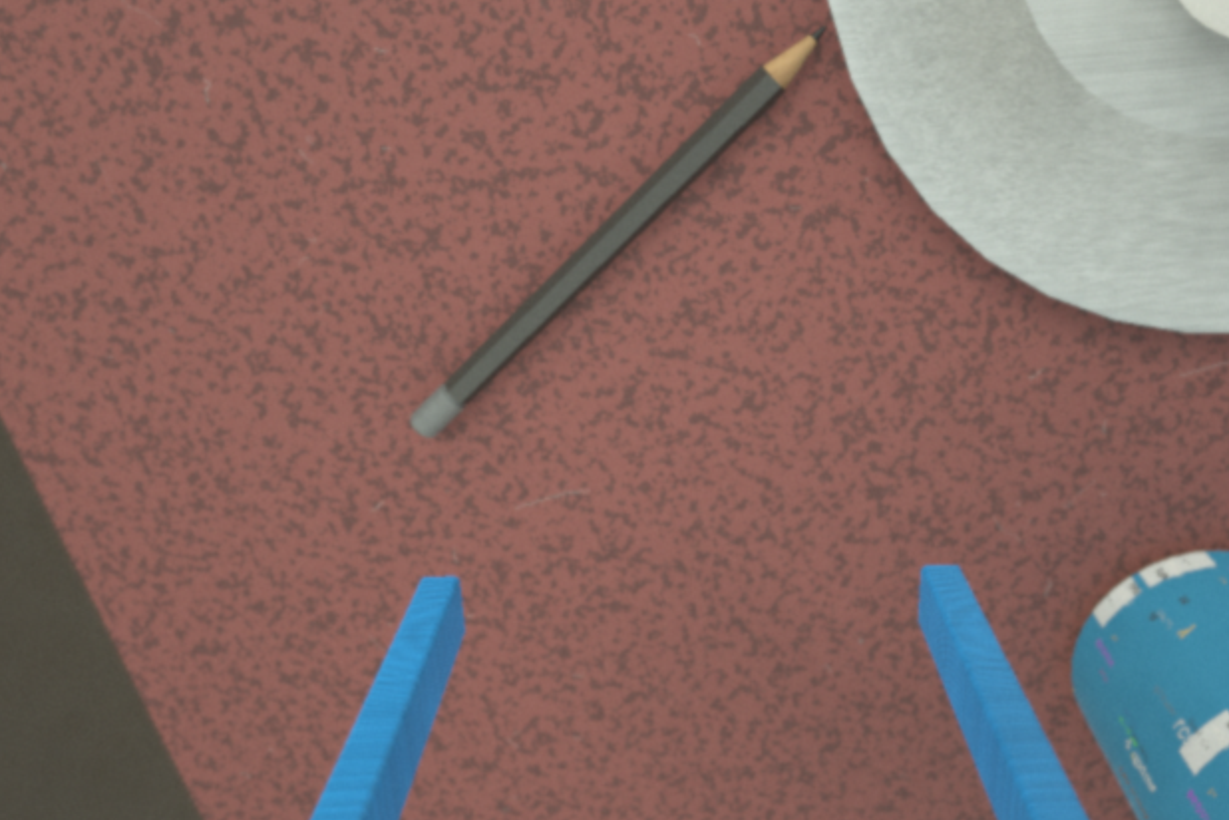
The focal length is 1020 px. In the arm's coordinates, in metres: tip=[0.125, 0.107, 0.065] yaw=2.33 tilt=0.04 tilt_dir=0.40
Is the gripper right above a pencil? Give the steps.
Pencil: at (613, 237)
Where the gripper would land: (692, 369)
Gap right in the image ~ -0.017 m
Gap up in the image ~ 0.034 m
Image right, in the arm's axes = (cos(yaw), sin(yaw)) = (cos(2.33), sin(2.33)) = (-0.688, 0.725)
Image up, in the arm's axes = (-sin(yaw), cos(yaw)) = (-0.725, -0.688)
Move = gap right * image right + gap up * image up = -0.017 * (-0.688, 0.725) + 0.034 * (-0.725, -0.688) = (-0.013, -0.036) m
Target = tip + move = (0.125, 0.107) + (-0.013, -0.036) = (0.112, 0.071) m
Length of the move = sqrt((-0.013)**2 + (-0.036)**2) = 0.038 m
Lined up (within 0.02 m)? 0.038 >= 0.02, so no
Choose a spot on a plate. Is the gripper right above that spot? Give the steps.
Plate: at (1098, 80)
Where the gripper would land: (692, 369)
Gap right in the image ~ 0.089 m
Gap up in the image ~ 0.066 m
Image right, in the arm's axes = (cos(yaw), sin(yaw)) = (cos(2.33), sin(2.33)) = (-0.688, 0.725)
Image up, in the arm's axes = (-sin(yaw), cos(yaw)) = (-0.725, -0.688)
Move = gap right * image right + gap up * image up = 0.089 * (-0.688, 0.725) + 0.066 * (-0.725, -0.688) = (-0.109, 0.019) m
Target = tip + move = (0.125, 0.107) + (-0.109, 0.019) = (0.016, 0.126) m
Length of the move = sqrt((-0.109)**2 + 0.019**2) = 0.111 m
Lined up (within 0.02 m)? 0.111 >= 0.02, so no
